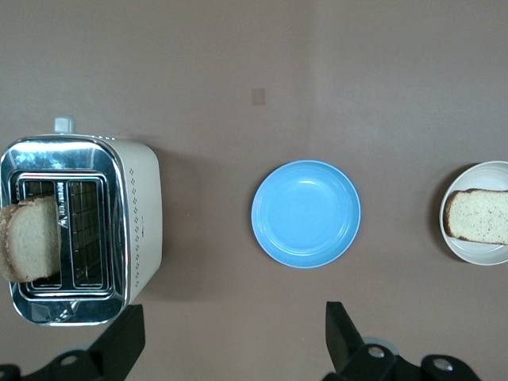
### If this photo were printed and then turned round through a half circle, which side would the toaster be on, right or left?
right

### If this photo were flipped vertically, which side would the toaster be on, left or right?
left

